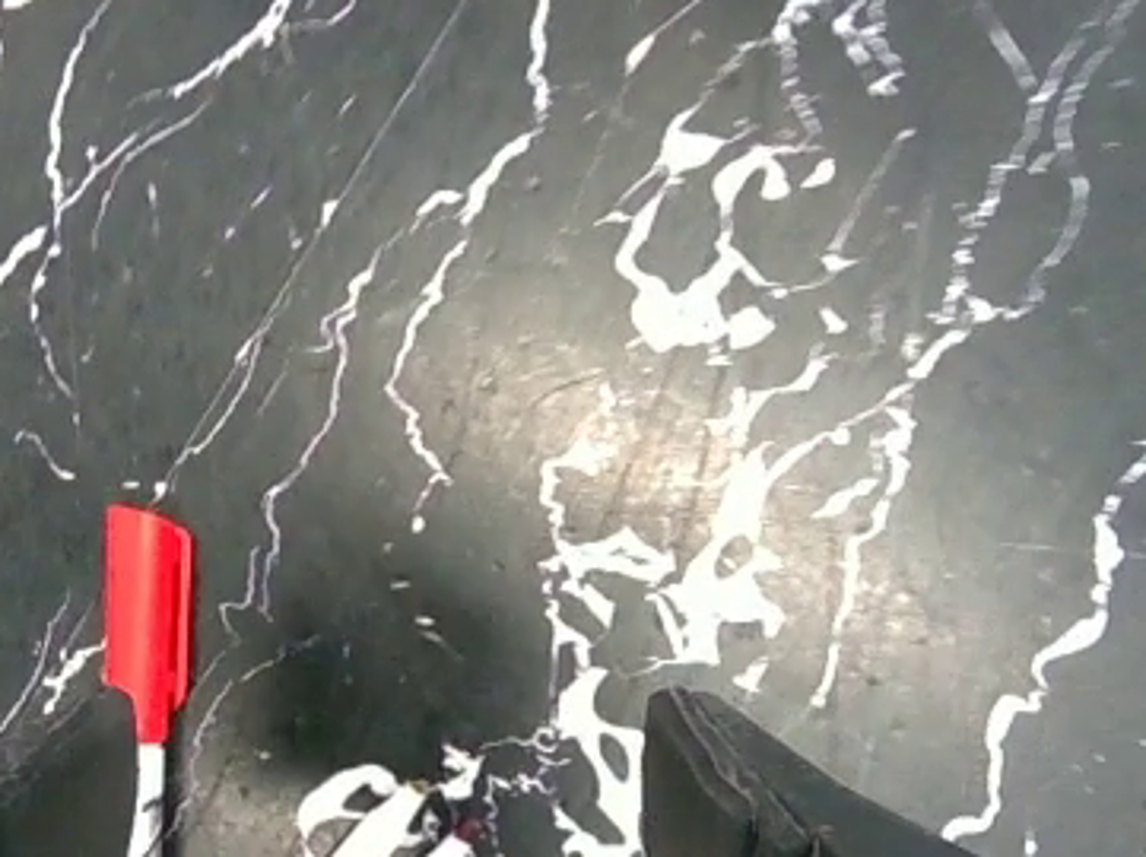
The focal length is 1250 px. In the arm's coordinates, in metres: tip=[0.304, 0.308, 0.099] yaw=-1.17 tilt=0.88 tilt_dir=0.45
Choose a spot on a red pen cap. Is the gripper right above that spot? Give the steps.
Red pen cap: pixel (147, 550)
Going straight down, the gripper lands at: (427, 662)
Gap right in the picture ≈ -0.048 m
Gap up in the picture ≈ 0.020 m
Picture right, in the arm's axes = (cos(yaw), sin(yaw)) = (cos(-1.17), sin(-1.17)) = (0.390, -0.921)
Picture up, in the arm's axes = (-sin(yaw), cos(yaw)) = (0.921, 0.390)
Move = gap right · picture right + gap up · picture up = -0.048 · (0.390, -0.921) + 0.020 · (0.921, 0.390) = (0.000, 0.052) m
New position = tip + move = (0.304, 0.308) + (0.000, 0.052) = (0.304, 0.360) m
Distance to move = √(0.000² + 0.052²) = 0.052 m
Lined up (within 0.02 m)? 0.052 ≥ 0.02, so no
